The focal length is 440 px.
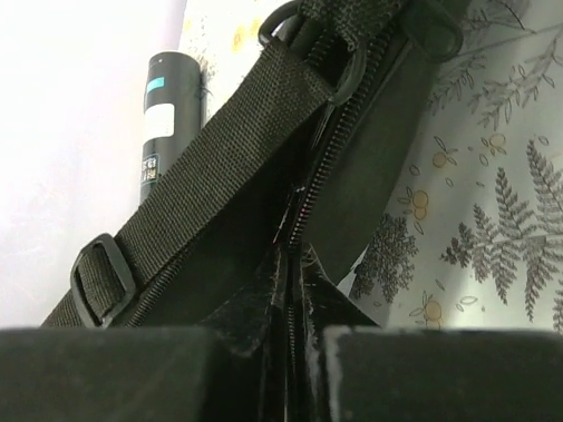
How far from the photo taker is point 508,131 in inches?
7.83

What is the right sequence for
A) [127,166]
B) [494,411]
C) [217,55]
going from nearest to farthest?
1. [494,411]
2. [217,55]
3. [127,166]

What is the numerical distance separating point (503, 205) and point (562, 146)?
0.035 m

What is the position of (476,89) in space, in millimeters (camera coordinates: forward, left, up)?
(216, -99, 62)

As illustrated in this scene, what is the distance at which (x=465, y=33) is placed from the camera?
22.5 centimetres

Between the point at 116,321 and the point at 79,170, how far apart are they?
0.644 m

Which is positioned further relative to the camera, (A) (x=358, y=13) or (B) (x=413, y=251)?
(B) (x=413, y=251)

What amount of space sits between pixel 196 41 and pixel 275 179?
55.0 cm

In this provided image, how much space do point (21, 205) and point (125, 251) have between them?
643 mm

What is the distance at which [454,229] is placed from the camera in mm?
219

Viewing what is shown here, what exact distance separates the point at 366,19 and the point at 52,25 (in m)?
0.680

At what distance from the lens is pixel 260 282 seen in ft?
0.344

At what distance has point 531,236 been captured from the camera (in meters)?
0.185

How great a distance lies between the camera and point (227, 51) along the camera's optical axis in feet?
1.674

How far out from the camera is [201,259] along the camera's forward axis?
14.0 cm

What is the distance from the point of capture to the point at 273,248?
135 mm

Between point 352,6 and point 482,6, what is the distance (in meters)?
0.133

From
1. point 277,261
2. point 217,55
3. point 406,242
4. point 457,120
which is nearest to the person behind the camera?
point 277,261

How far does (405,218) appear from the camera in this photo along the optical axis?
0.811 feet

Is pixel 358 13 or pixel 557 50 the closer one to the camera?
pixel 358 13

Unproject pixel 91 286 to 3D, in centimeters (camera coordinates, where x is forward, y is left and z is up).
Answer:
(14.3, 6.1, -2.5)

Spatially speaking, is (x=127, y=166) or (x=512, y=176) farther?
(x=127, y=166)

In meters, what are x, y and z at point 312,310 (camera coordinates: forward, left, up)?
(0.087, -0.006, -0.020)
